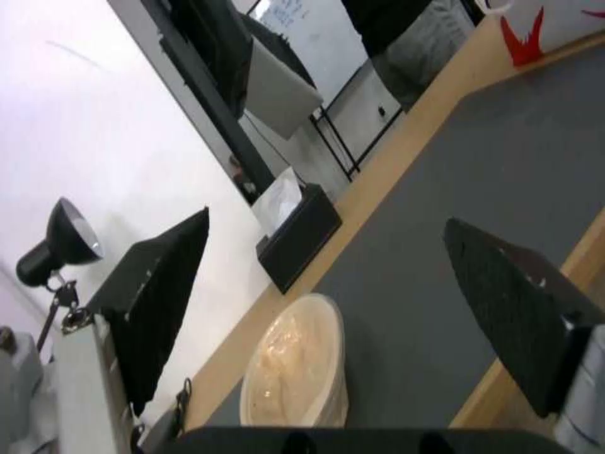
Between the tan shallow pulp bowl seen at (296, 366) and the black tissue box seen at (299, 243), the greater distance from the camera belongs to the black tissue box.
The vector from point (133, 308) to the black tissue box seen at (299, 243) has a length of 0.650 m.
Comparing point (239, 367) and point (133, 308), the smaller distance from the camera belongs to point (133, 308).
Point (123, 210) lies at roughly 0.792 m from the camera.
The estimated depth of point (474, 22) from the camera is 1.076 m.
The photo places point (351, 96) at a depth of 3.051 m.
Along the camera's viewing axis, point (224, 386) is 0.664 m out.
In this image, the depth of point (266, 81) is roughly 1.893 m.
